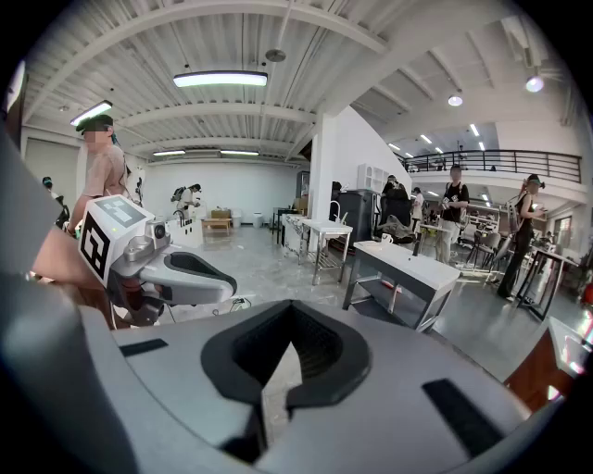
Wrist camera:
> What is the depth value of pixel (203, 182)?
4.77 meters.
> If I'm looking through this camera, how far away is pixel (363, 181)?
3.27 meters.
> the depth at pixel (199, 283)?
0.13 meters.
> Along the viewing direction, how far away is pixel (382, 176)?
3.39 meters.
